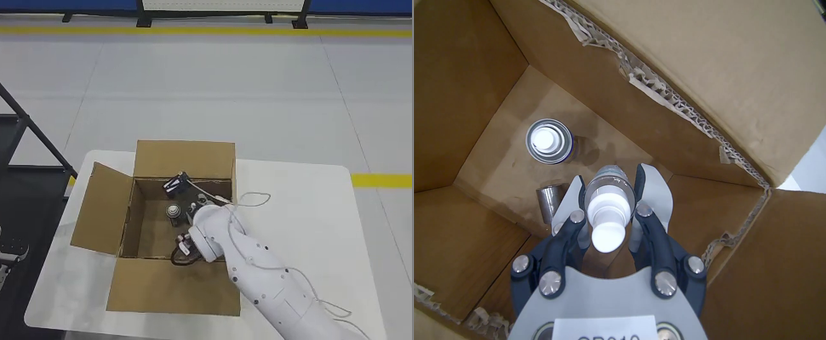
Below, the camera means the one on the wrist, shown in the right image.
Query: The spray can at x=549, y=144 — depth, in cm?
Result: The camera sees the spray can at x=549, y=144 at a depth of 13.8 centimetres.
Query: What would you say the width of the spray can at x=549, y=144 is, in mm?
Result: Side to side, the width of the spray can at x=549, y=144 is about 45 millimetres.
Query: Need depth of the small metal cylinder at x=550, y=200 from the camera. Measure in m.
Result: In camera coordinates, the small metal cylinder at x=550, y=200 has a depth of 0.216 metres.
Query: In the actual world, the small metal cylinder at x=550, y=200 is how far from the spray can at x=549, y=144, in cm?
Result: A string stretched from the small metal cylinder at x=550, y=200 to the spray can at x=549, y=144 would measure 10.7 centimetres.
